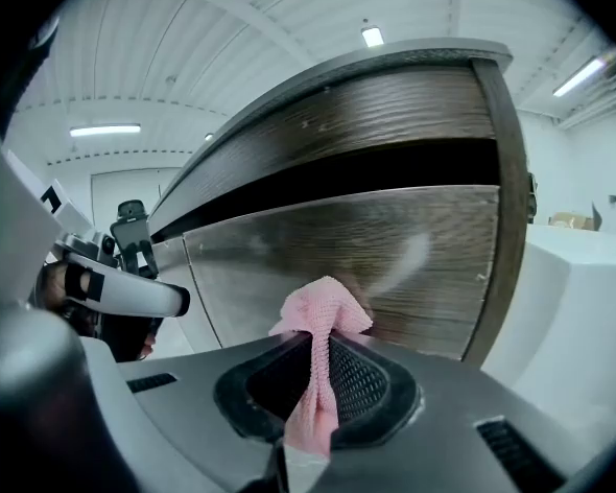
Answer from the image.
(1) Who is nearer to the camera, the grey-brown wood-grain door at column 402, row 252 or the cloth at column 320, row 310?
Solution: the grey-brown wood-grain door
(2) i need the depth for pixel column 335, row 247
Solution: approximately 0.097 m
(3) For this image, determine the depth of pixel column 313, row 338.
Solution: approximately 0.093 m
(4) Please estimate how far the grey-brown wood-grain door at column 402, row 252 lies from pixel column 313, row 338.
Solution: approximately 0.076 m
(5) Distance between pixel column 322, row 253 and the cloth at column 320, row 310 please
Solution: approximately 0.038 m
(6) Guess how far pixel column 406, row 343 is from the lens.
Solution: approximately 0.084 m
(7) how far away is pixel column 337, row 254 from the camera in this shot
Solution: approximately 0.098 m
